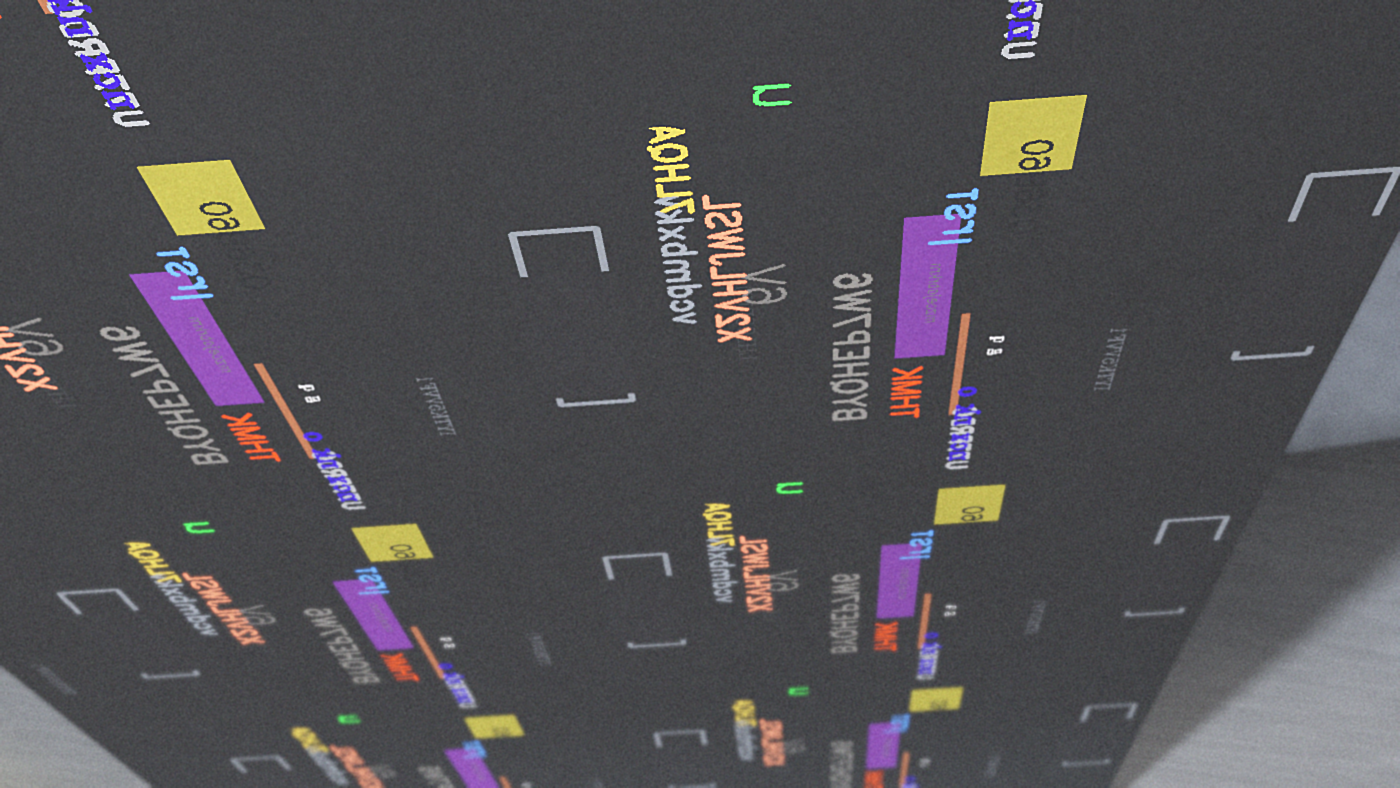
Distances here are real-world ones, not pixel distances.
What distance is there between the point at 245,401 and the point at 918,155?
3.22 inches

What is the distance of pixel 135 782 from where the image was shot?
0.366 meters

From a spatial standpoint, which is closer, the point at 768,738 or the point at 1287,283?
the point at 1287,283

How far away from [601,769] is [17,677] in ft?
0.347

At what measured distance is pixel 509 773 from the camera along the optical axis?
306 millimetres

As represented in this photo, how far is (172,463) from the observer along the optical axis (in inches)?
7.67

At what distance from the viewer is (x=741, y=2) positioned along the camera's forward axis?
13.1 cm

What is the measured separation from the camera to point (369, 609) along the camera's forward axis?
0.236 metres

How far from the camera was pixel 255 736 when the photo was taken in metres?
0.282

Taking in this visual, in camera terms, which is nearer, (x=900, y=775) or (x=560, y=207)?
(x=560, y=207)

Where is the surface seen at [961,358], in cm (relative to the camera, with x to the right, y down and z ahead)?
(2.9, -0.4, 18.1)

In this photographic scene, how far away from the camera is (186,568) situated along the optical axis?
0.221 meters

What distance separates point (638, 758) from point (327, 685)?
6.6 centimetres

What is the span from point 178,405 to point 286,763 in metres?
0.131

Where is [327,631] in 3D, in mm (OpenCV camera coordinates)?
(-55, 35, 242)

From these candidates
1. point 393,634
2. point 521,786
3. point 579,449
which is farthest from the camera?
point 521,786

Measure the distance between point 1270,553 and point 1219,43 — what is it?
0.854 ft

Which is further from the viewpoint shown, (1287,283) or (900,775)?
(900,775)

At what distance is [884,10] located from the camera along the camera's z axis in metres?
0.133

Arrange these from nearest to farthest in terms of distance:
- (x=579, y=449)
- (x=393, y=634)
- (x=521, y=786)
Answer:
(x=579, y=449) → (x=393, y=634) → (x=521, y=786)

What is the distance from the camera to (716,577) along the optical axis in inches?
9.09

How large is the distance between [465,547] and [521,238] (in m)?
0.072

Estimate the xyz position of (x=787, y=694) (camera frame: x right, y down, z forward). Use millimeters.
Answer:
(15, 51, 274)
